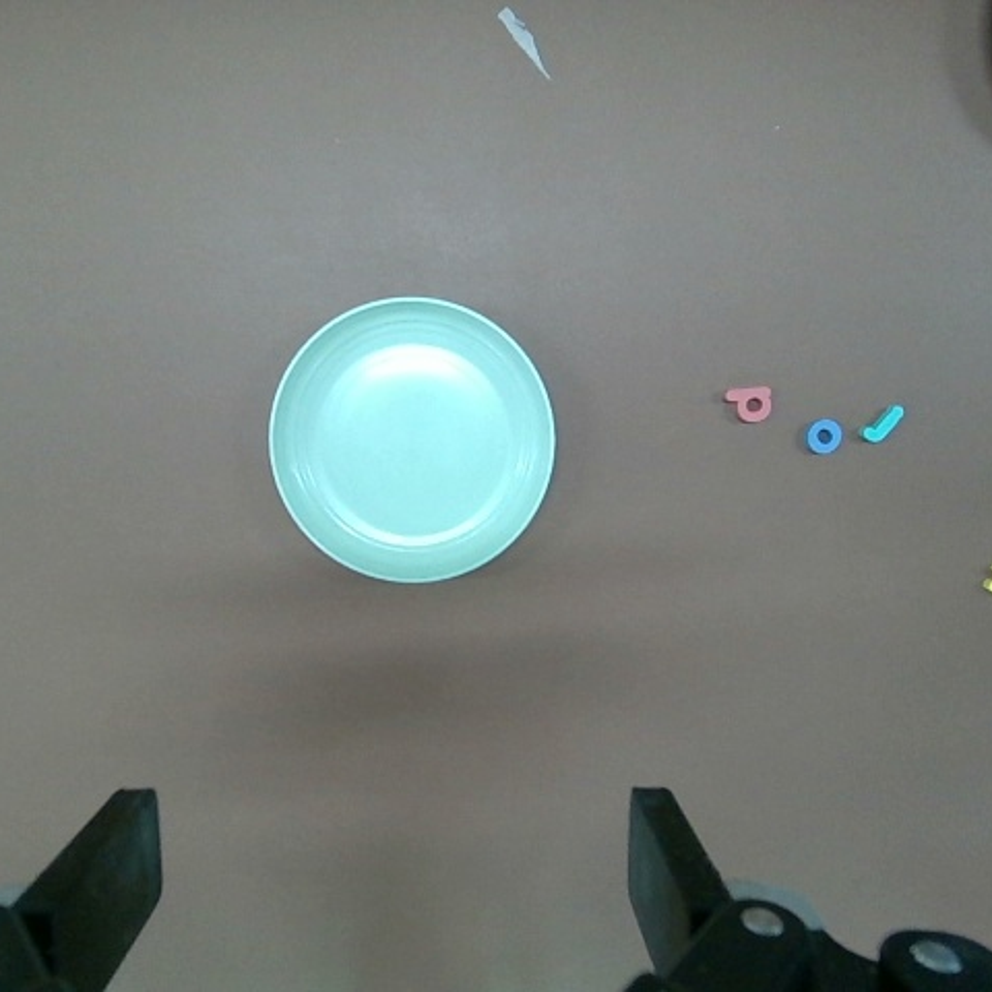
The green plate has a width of 19.5 cm.
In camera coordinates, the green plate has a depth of 57.2 cm.
